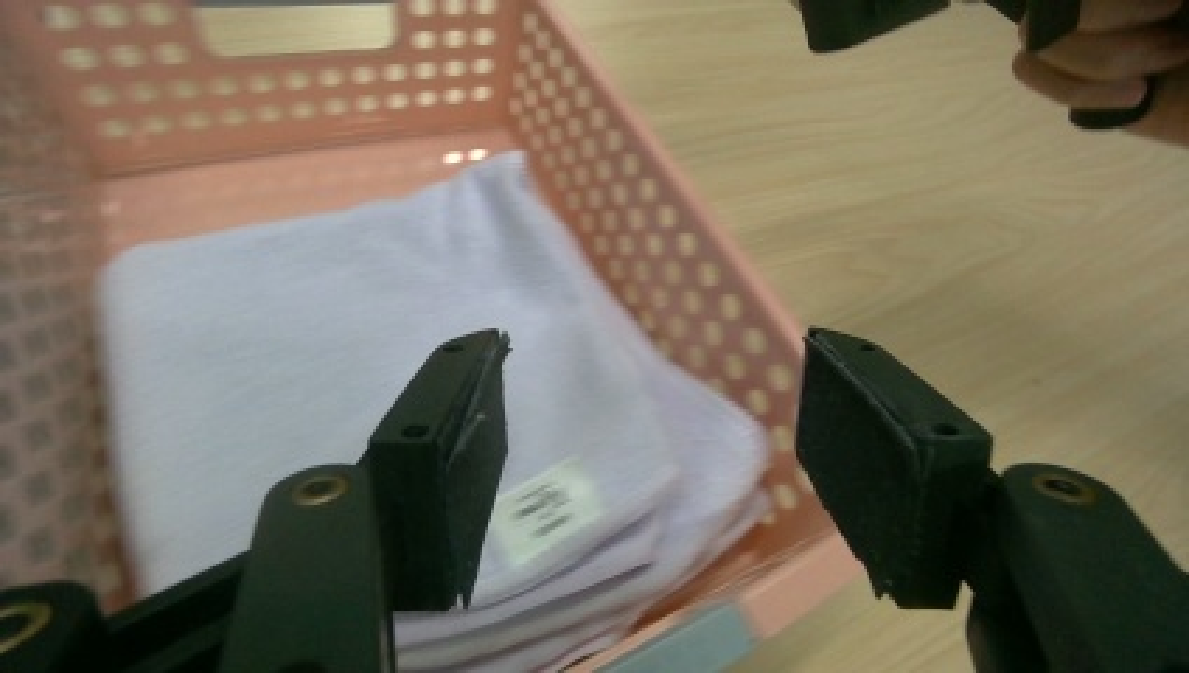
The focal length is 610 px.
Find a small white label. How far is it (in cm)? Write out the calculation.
Position in the image: (551, 506)
Edge pixels: (496, 539), (593, 482)
Size in the image = sqrt((593 - 496)**2 + (539 - 482)**2) = 113 px
Real size ~ 3.1 cm
Distance = focal length * real size / size in the image = 610 * 3.1 / 113 = 16.7 cm
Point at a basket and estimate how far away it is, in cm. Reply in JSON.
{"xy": [175, 136], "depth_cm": 27.5}
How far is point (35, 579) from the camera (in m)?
0.140
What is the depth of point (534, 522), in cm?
16.6
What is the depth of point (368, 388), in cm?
19.8
